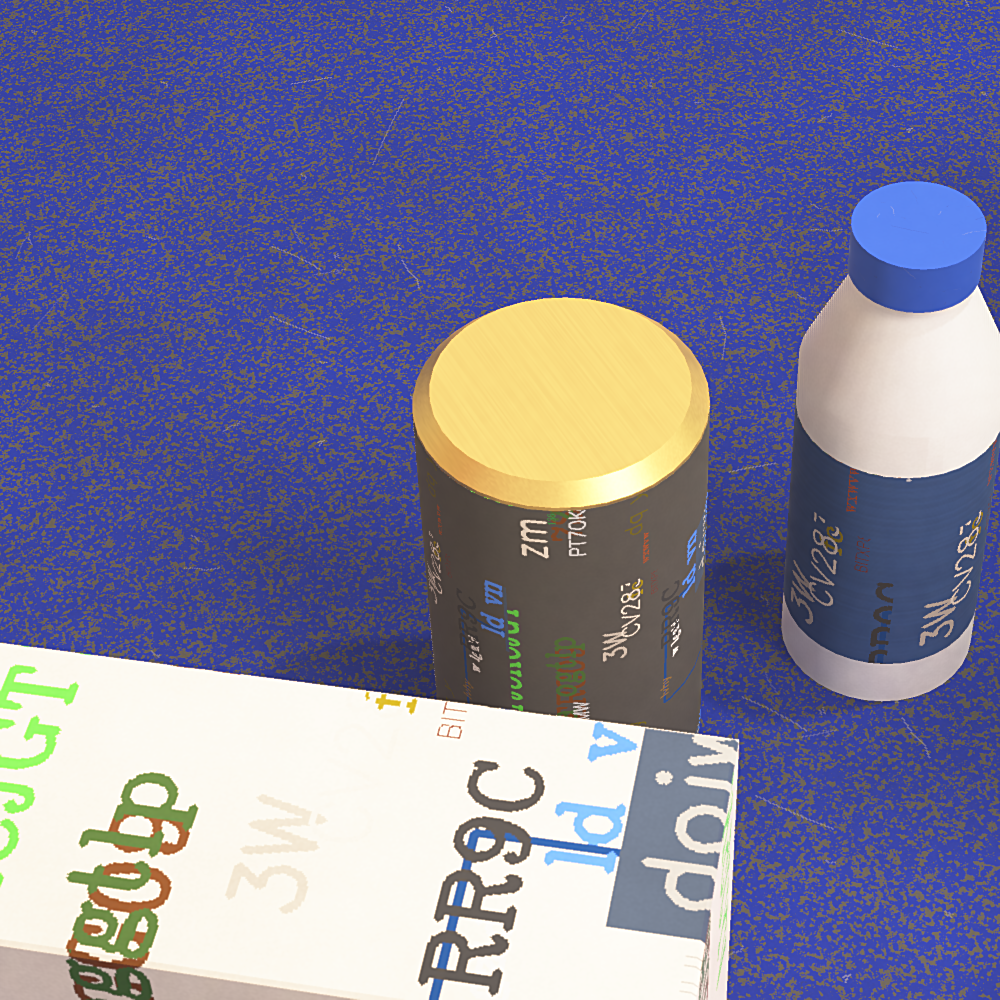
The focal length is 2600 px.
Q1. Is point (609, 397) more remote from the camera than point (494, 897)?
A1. Yes.

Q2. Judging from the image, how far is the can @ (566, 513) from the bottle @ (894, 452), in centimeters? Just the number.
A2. 8.9

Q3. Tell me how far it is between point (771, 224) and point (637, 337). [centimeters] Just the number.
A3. 22.1

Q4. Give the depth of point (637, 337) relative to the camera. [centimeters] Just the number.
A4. 58.3

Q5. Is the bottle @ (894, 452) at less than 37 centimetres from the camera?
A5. No.

